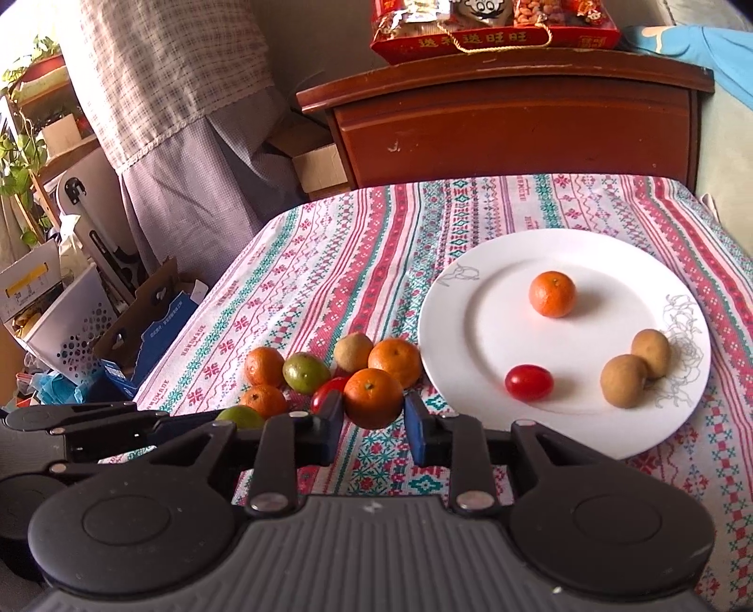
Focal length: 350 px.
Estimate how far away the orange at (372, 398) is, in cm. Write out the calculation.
Physical size ≈ 2.5 cm
Endpoints: (372, 368), (372, 429)
Apparent size = 429 - 368 = 61 px
Distance = focal length * physical size / apparent size = 350 * 2.5 / 61 = 14.3 cm
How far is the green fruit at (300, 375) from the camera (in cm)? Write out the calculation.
Physical size ≈ 2.7 cm
Endpoints: (289, 385), (319, 359)
Apparent size = sqrt((319 - 289)^2 + (385 - 359)^2) = 40 px
Distance = focal length * physical size / apparent size = 350 * 2.7 / 40 = 23.6 cm
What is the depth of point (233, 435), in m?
0.086
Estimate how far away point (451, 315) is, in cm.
23.4
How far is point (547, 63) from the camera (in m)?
0.245
